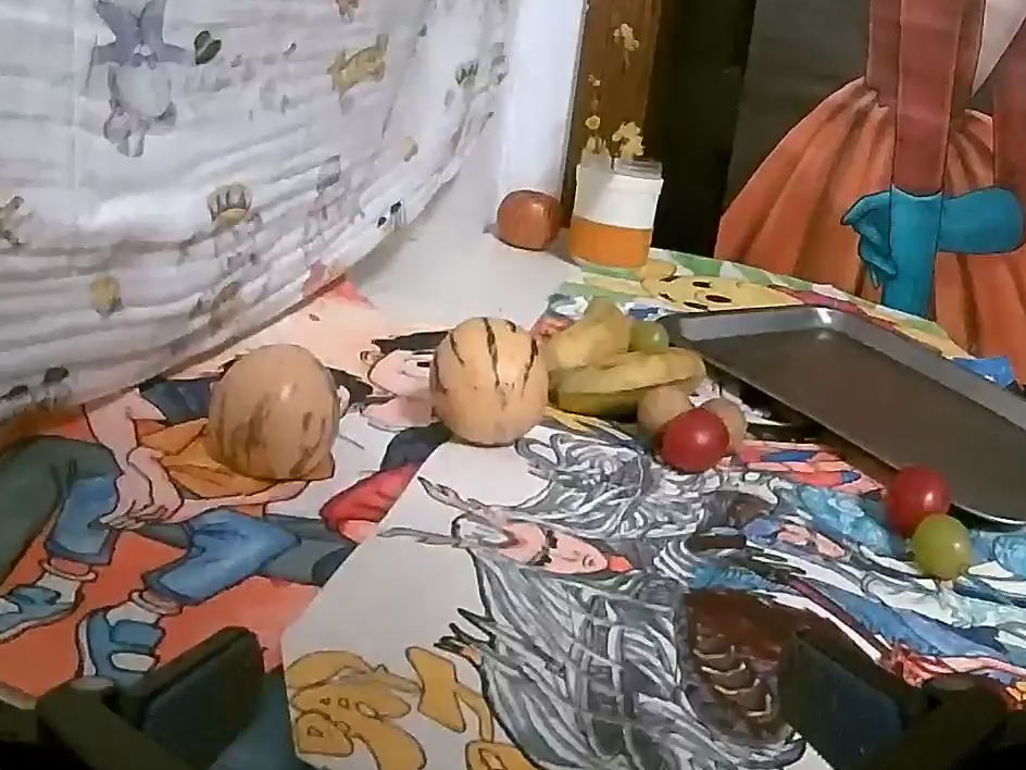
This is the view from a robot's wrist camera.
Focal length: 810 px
* **the striped melon located at 491,375 - width:** 47 mm
* **sensor-to-red tomato located at 697,438 distance:** 341 mm
* **larger camera distance the striped melon located at 491,375 or the bare metal tray located at 878,389:** the bare metal tray
